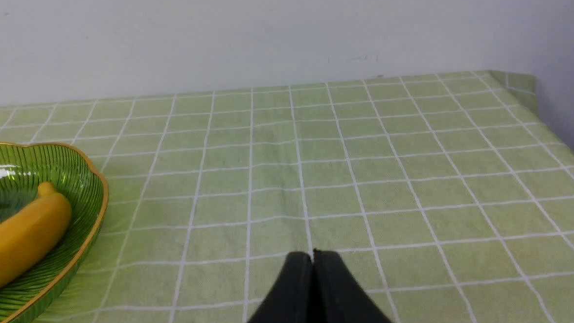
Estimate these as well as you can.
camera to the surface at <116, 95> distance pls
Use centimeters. 58
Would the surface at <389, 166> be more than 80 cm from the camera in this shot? no
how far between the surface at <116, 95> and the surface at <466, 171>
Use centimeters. 43
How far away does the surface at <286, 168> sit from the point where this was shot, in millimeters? 435
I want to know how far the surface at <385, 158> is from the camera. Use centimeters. 44
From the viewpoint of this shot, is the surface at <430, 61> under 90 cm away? yes
